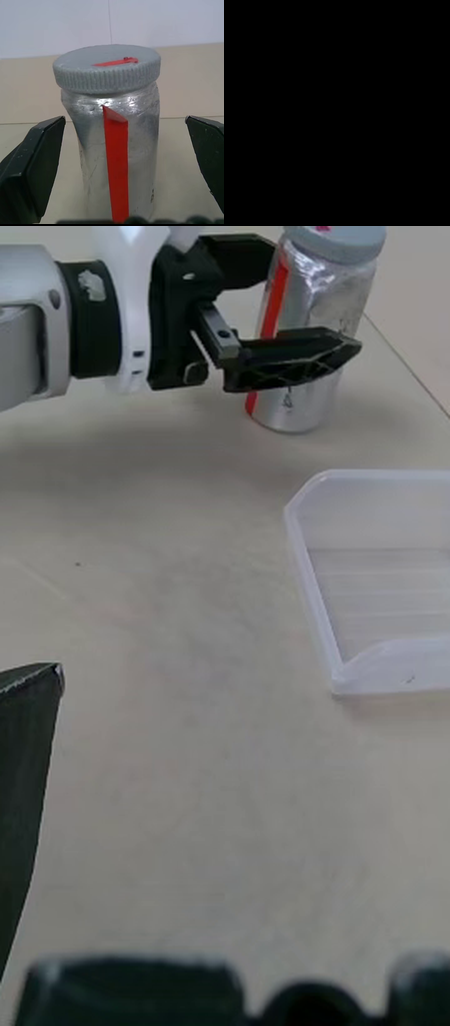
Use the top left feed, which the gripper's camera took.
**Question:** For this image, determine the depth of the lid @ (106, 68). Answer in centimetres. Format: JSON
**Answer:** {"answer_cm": 6.7}

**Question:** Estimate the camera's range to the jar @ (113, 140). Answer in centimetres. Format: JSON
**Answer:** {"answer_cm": 7.5}

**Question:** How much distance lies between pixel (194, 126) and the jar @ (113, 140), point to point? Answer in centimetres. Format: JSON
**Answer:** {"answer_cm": 4.5}

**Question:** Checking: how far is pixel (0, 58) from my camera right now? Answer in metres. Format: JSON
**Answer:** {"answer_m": 0.618}

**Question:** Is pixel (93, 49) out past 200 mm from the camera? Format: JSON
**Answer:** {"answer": false}

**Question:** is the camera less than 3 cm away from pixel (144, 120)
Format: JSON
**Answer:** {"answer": false}

